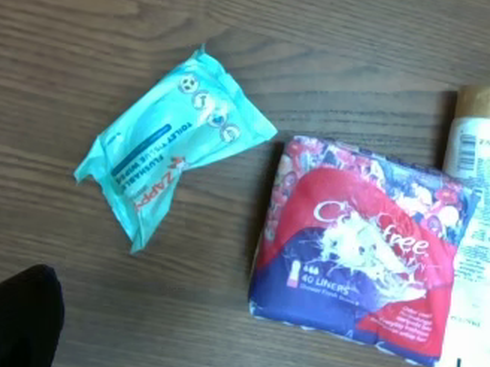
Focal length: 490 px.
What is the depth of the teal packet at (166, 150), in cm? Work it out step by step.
Physical size ≈ 12.1 cm
Endpoints: (108, 201), (240, 88)
Apparent size = sqrt((240 - 108)^2 + (201 - 88)^2) = 174 px
Distance = focal length * physical size / apparent size = 490 * 12.1 / 174 = 34.1 cm
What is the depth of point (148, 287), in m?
0.342
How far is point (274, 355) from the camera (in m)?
0.351
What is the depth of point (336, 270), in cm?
29.9
